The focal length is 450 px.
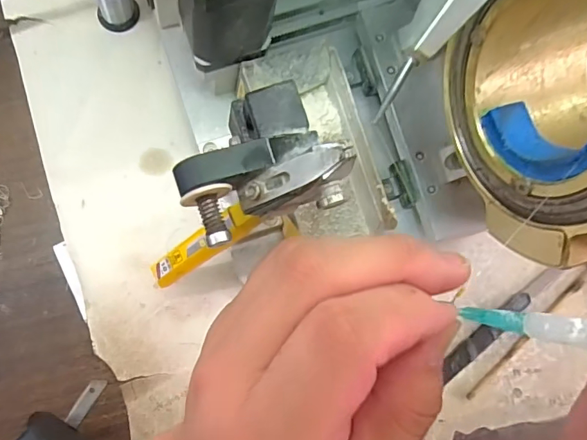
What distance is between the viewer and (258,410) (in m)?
0.119

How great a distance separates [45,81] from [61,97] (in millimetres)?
15

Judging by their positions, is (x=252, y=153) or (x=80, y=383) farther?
(x=80, y=383)

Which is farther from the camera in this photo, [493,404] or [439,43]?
[493,404]

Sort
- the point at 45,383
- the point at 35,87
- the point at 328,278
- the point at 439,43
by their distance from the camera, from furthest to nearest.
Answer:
the point at 35,87
the point at 45,383
the point at 439,43
the point at 328,278

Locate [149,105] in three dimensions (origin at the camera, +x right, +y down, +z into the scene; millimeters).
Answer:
(-95, -74, 289)

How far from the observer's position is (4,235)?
10.31 inches

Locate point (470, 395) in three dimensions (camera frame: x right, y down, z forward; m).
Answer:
(0.110, 0.113, 0.297)

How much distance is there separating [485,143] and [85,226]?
21.7 centimetres

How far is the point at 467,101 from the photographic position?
20.1 cm

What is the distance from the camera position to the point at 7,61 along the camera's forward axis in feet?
0.914

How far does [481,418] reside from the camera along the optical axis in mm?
295

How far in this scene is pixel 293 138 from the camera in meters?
0.172

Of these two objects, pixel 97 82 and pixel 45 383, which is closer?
pixel 45 383

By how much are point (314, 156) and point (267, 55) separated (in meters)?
0.123

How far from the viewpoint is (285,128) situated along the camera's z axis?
0.567 ft

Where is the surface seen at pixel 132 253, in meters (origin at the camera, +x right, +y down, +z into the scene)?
(-0.102, 0.021, 0.267)

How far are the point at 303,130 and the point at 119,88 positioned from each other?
0.170 m

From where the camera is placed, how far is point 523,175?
184 mm

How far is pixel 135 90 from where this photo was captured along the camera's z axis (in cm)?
28.9

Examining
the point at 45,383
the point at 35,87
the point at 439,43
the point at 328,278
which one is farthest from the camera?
the point at 35,87

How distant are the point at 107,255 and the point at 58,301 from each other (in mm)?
44

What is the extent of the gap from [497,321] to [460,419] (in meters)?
0.184
